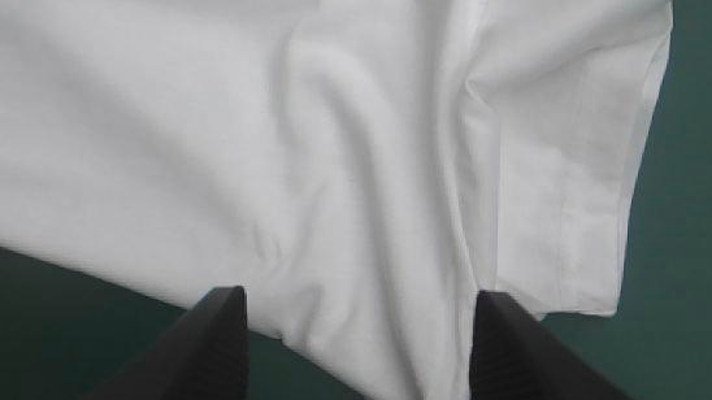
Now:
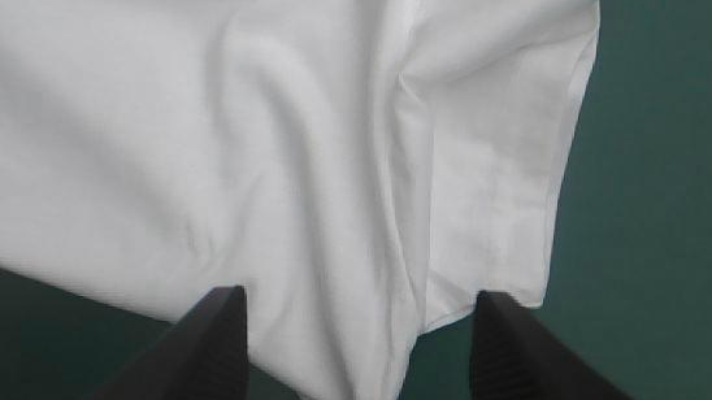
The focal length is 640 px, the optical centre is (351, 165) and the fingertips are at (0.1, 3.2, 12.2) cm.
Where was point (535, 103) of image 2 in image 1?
[606, 106]
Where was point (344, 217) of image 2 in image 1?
[410, 222]
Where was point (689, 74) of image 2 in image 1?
out of view
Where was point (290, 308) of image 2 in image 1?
[356, 313]
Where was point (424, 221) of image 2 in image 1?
[491, 227]
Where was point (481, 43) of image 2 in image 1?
[548, 47]
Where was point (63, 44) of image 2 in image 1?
[134, 57]
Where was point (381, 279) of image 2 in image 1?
[448, 285]
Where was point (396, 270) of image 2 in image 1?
[464, 276]
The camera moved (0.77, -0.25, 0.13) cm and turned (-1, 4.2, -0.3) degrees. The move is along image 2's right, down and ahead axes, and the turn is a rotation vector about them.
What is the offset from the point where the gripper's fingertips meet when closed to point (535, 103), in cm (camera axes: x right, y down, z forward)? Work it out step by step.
Match in image 1: (606, 106)
Lens distortion: small, but there's too little parallax to triangulate reliably
Depth by eye ≈ 28.2 cm
Right of the camera = (x − centre x) × depth / focal length = (535 − 351) × 28.2 / 640 = 8.1 cm
Down from the camera = (y − centre y) × depth / focal length = (103 − 165) × 28.2 / 640 = -2.7 cm
Offset = (right, down, depth) − fingertips = (8.1, -2.7, 28.2) − (0.1, 3.2, 12.2) = (8.0, -5.9, 16.0) cm
Would closing now pinch that exact spot? no
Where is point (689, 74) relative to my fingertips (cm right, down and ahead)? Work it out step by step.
Match in image 1: out of view, so can't triangulate
Depth by eye ≈ 28.3 cm
Right of the camera ≈ 14.7 cm
Down from the camera ≈ -4.0 cm
Offset = (right, down, depth) − fingertips = (14.7, -4.0, 28.3) − (0.1, 3.2, 12.2) = (14.6, -7.2, 16.1) cm
Would closing now pinch that exact spot? no
